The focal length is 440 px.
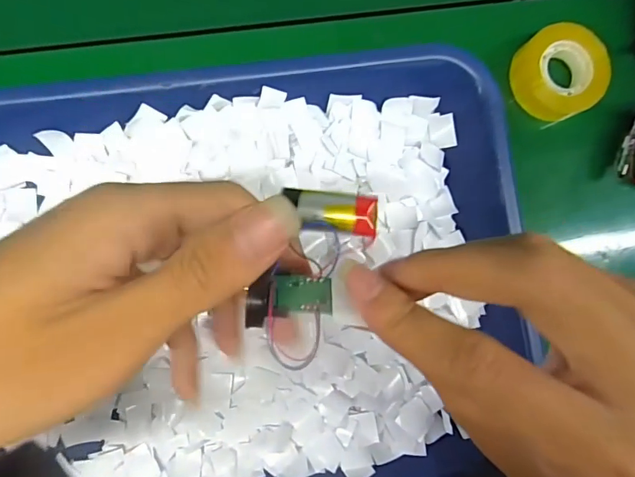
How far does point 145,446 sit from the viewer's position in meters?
0.248

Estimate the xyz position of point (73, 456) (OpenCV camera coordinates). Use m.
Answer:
(-0.139, 0.123, 0.250)

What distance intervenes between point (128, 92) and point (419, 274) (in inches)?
7.24

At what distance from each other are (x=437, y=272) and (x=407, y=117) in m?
0.168

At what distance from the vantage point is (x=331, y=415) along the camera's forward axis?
0.249m

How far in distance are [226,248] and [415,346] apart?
61 mm

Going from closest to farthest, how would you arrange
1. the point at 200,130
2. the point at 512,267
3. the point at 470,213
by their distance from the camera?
the point at 512,267 < the point at 200,130 < the point at 470,213

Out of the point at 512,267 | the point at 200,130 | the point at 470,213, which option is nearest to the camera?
the point at 512,267

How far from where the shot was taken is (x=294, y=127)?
254 mm

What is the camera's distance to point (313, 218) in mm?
158

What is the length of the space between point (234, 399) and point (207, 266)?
0.495 ft

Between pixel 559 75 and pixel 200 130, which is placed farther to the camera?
pixel 559 75

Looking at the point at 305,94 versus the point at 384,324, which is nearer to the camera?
the point at 384,324

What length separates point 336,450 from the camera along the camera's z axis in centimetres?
24.8

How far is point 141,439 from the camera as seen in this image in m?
0.248

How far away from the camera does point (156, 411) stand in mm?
248

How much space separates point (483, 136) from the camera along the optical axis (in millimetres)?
261

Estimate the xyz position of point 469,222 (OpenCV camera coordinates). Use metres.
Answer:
(0.095, -0.010, 0.274)

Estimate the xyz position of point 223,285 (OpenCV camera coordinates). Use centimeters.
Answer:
(-2.6, 1.3, 12.1)

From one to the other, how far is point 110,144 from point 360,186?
147mm

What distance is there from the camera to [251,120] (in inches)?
9.72

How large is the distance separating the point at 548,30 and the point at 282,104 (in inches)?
6.96
